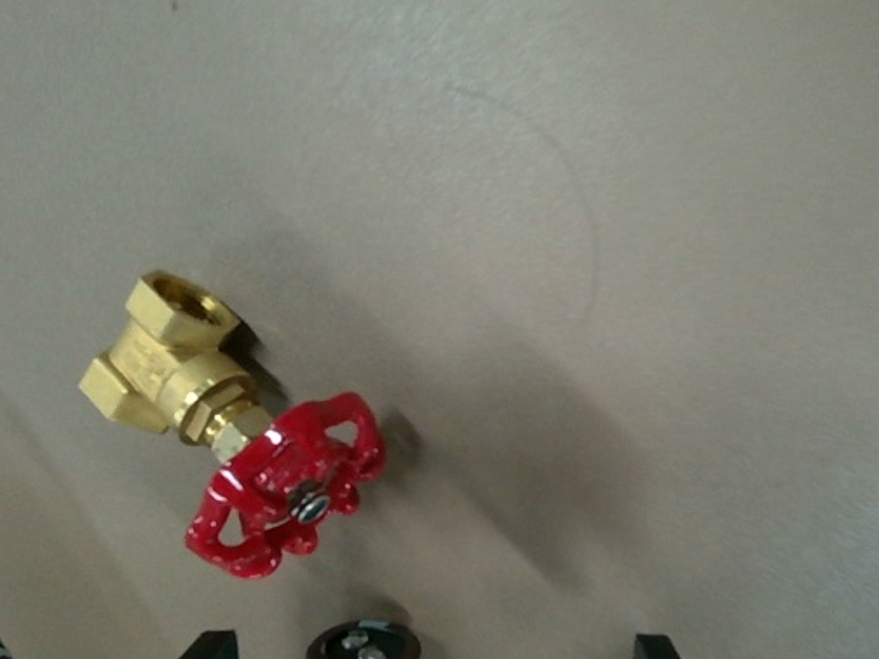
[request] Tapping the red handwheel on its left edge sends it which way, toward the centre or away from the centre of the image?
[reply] Toward the centre
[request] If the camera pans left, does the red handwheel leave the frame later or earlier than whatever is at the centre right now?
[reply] Later
